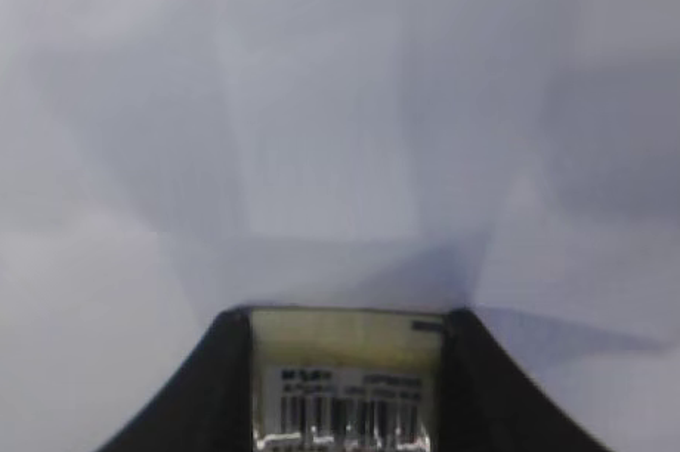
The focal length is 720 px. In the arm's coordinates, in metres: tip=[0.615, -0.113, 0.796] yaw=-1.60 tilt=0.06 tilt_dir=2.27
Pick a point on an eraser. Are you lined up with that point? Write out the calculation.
Eraser: at (343, 409)
Going straight down, the gripper lands at: (341, 331)
Gap right in the picture ≈ 0.001 m
Gap up in the picture ≈ -0.005 m
Picture right, in the arm's axes = (cos(yaw), sin(yaw)) = (cos(-1.60), sin(-1.60)) = (-0.029, -1.000)
Picture up, in the arm's axes = (-sin(yaw), cos(yaw)) = (1.000, -0.029)
Move = gap right × picture right + gap up × picture up = 0.001 × (-0.029, -1.000) + (-0.005) × (1.000, -0.029) = (-0.005, -0.001) m
New position = tip + move = (0.615, -0.113) + (-0.005, -0.001) = (0.610, -0.114) m
Length of the move = √((-0.005)² + (-0.001)²) = 0.005 m
Lined up (within 0.02 m)? 0.005 < 0.02, so yes
